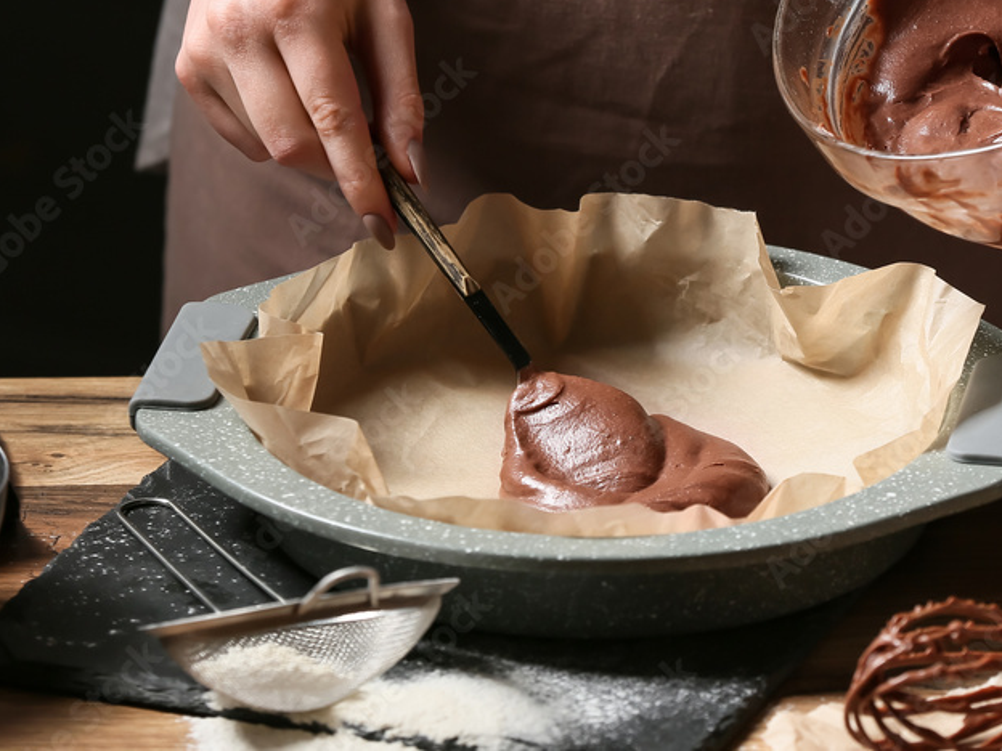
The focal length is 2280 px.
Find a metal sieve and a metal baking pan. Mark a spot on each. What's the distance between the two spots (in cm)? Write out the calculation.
Metal sieve: pixel (293, 629), depth ≈ 63.5 cm
Metal baking pan: pixel (614, 562), depth ≈ 65.3 cm
Gap across the image ≈ 9.0 cm
Depth gap = 65.3 - 63.5 = 1.8 cm
Total distance = √(gap across the image² + depth gap²) = √(9.0² + 1.8²) = 9.2 cm
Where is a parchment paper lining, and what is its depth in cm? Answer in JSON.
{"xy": [614, 323], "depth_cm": 90.0}
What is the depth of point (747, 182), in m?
0.960
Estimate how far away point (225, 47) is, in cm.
79.0
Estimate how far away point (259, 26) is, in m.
0.785
